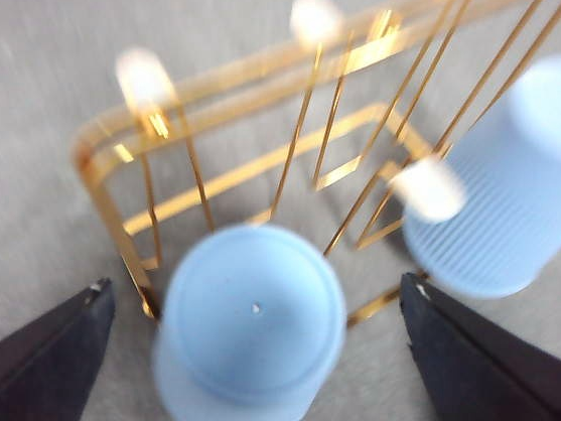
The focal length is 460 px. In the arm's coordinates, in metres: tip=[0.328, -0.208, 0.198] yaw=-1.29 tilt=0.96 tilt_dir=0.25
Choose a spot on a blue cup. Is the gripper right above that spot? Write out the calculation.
Blue cup: pixel (249, 340)
Going straight down, the gripper lands at: (258, 318)
Gap right in the image ≈ -0.003 m
Gap up in the image ≈ -0.006 m
Image right, in the arm's axes = (cos(yaw), sin(yaw)) = (cos(-1.29), sin(-1.29)) = (0.277, -0.961)
Image up, in the arm's axes = (-sin(yaw), cos(yaw)) = (0.961, 0.277)
Move = gap right × image right + gap up × image up = -0.003 × (0.277, -0.961) + (-0.006) × (0.961, 0.277) = (-0.007, 0.001) m
New position = tip + move = (0.328, -0.208) + (-0.007, 0.001) = (0.321, -0.207) m
Distance to move = √((-0.007)² + 0.001²) = 0.007 m
Lined up (within 0.02 m)? 0.007 < 0.02, so yes
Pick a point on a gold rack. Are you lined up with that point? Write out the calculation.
Gold rack: pixel (410, 20)
Going straight down, the gripper lands at: (258, 318)
Gap right in the image ≈ 0.150 m
Gap up in the image ≈ 0.330 m
Image right, in the arm's axes = (cos(yaw), sin(yaw)) = (cos(-1.29), sin(-1.29)) = (0.277, -0.961)
Image up, in the arm's axes = (-sin(yaw), cos(yaw)) = (0.961, 0.277)
Move = gap right × image right + gap up × image up = 0.150 × (0.277, -0.961) + 0.330 × (0.961, 0.277) = (0.359, -0.053) m
New position = tip + move = (0.328, -0.208) + (0.359, -0.053) = (0.687, -0.261) m
Distance to move = √(0.359² + (-0.053)²) = 0.363 m
Lined up (within 0.02 m)? 0.363 ≥ 0.02, so no
